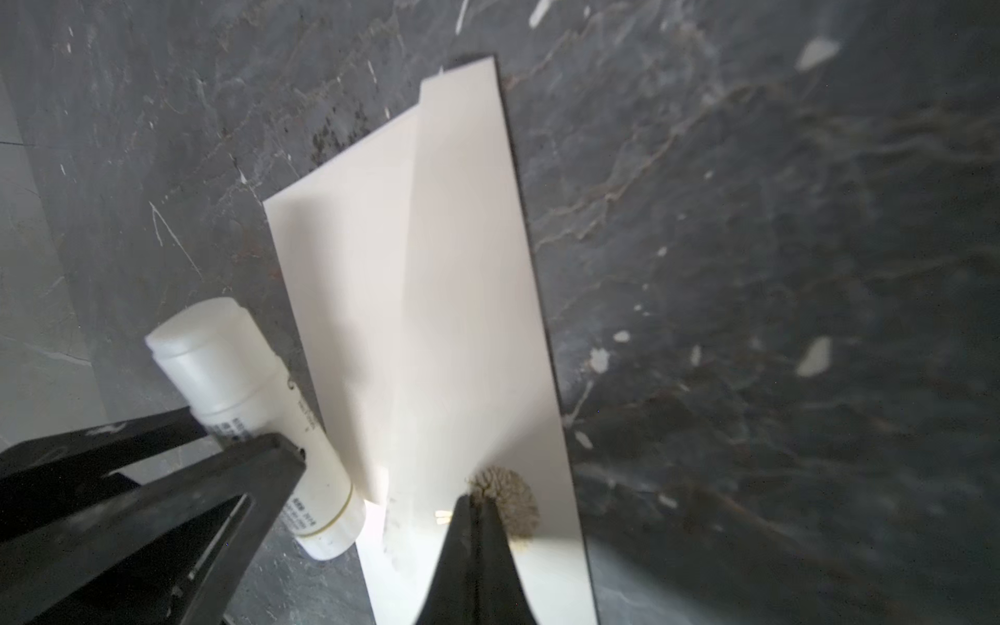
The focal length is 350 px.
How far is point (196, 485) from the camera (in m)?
0.089
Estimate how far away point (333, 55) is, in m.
0.105
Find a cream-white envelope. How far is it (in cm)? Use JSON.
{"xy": [433, 271], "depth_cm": 10.1}
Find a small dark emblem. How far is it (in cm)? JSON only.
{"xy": [511, 490], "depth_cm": 10.1}
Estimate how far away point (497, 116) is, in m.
0.081
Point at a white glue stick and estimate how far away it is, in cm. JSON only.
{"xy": [216, 352], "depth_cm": 9.4}
